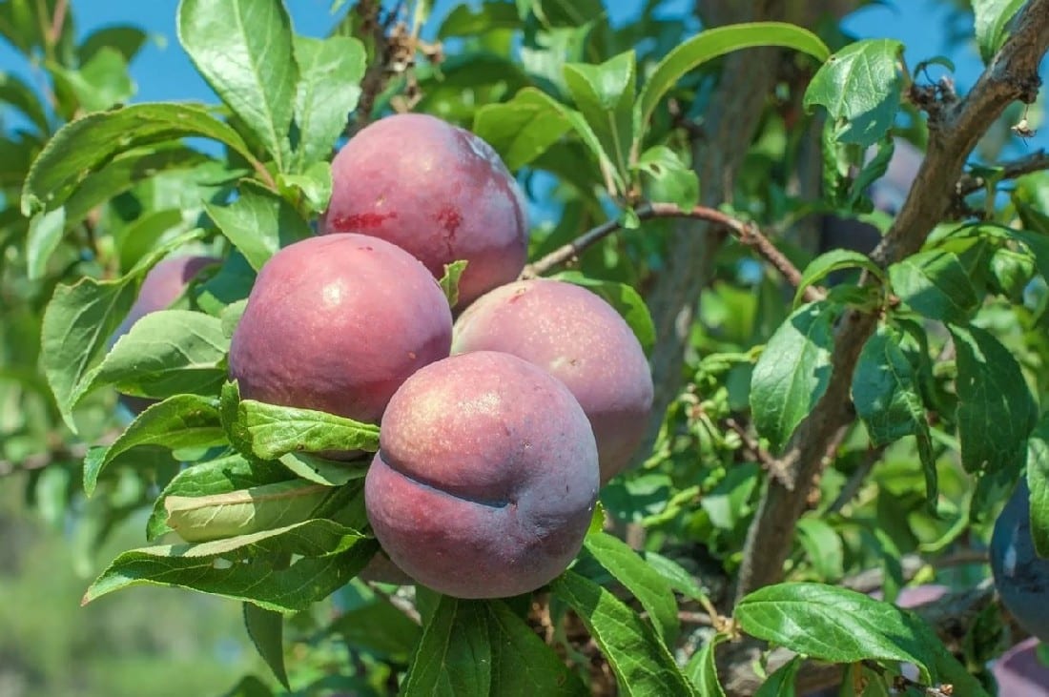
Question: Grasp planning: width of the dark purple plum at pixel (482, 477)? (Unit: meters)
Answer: 0.054 meters

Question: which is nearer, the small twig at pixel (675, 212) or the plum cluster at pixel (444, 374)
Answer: the plum cluster

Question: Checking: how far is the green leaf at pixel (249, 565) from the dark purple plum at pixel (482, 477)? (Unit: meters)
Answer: 0.057 meters

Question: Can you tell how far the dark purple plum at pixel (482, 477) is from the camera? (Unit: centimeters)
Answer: 37.5 centimeters

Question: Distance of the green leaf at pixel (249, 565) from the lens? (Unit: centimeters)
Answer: 38.5 centimeters

